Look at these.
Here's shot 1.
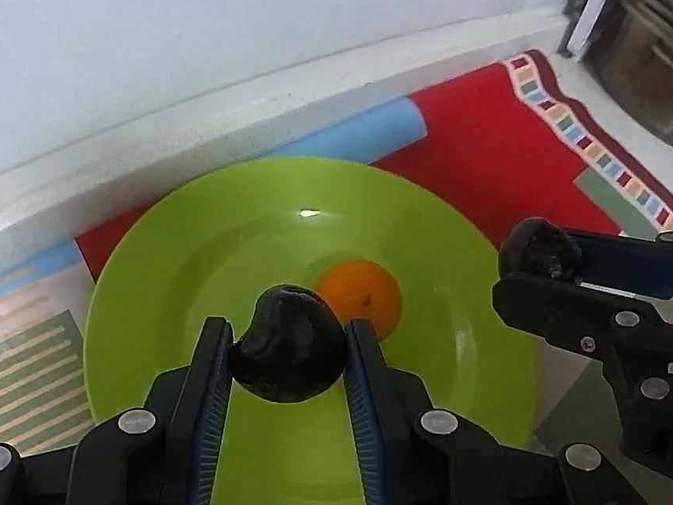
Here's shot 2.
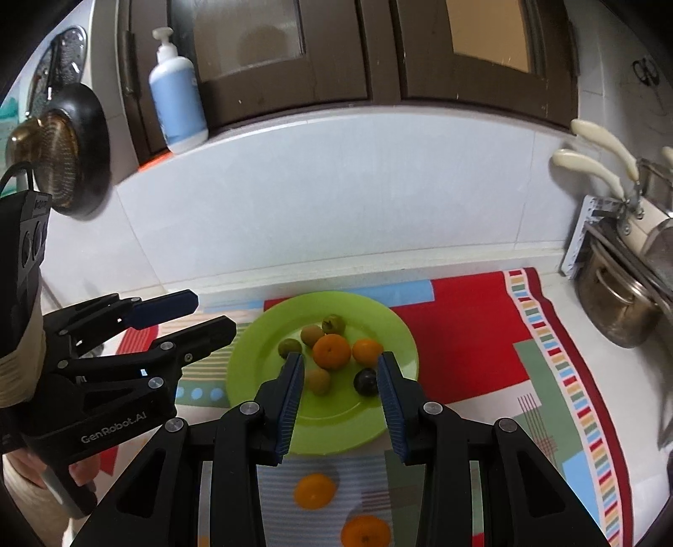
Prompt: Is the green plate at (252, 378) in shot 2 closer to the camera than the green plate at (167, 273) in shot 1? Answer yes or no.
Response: no

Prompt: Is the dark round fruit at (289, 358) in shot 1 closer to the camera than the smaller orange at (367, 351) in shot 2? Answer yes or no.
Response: yes

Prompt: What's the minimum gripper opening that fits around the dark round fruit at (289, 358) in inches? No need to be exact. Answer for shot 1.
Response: around 1 inch

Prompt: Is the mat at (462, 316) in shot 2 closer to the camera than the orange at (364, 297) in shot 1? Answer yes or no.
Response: no

